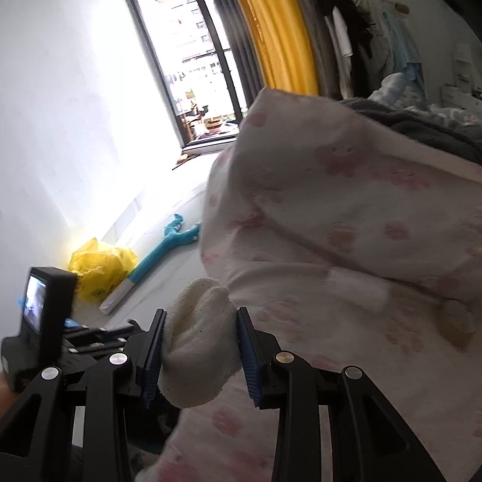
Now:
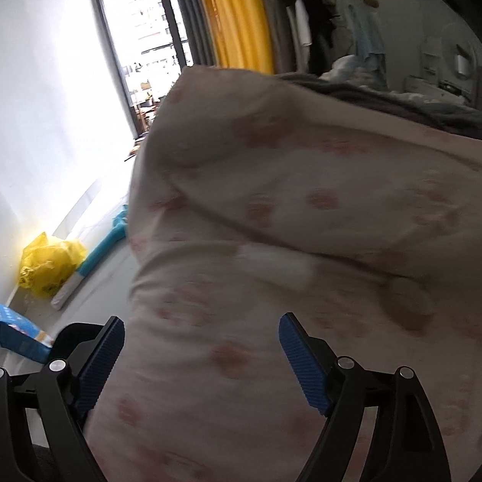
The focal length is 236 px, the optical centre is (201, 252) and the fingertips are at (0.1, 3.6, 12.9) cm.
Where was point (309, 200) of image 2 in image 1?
[385, 231]
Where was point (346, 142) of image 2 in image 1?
[412, 176]
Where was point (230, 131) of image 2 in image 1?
[312, 158]
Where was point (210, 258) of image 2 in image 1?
[293, 280]
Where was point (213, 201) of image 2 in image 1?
[297, 225]
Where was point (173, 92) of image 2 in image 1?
[255, 114]
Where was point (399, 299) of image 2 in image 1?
[449, 319]
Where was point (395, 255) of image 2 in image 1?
[449, 281]
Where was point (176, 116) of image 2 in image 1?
[261, 140]
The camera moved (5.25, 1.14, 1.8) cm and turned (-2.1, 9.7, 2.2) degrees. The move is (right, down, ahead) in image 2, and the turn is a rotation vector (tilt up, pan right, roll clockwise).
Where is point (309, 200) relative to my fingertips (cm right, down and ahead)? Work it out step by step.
In image 1: (385, 231)
Lens distortion: too large to triangulate
Depth by eye ≈ 19.0 cm
Right of the camera ≈ 9.6 cm
Down from the camera ≈ -4.6 cm
Offset = (right, down, depth) − fingertips = (9.6, -4.6, 19.0) − (0.1, 3.6, 12.9) = (9.5, -8.2, 6.1) cm
If I closed now, would that point be between the fingertips? no
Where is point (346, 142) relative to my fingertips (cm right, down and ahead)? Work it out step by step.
In image 1: (412, 176)
Lens distortion: too large to triangulate
Depth by eye ≈ 18.7 cm
Right of the camera ≈ 14.7 cm
Down from the camera ≈ -11.2 cm
Offset = (right, down, depth) − fingertips = (14.7, -11.2, 18.7) − (0.1, 3.6, 12.9) = (14.6, -14.8, 5.8) cm
If I closed now, would that point be between the fingertips? no
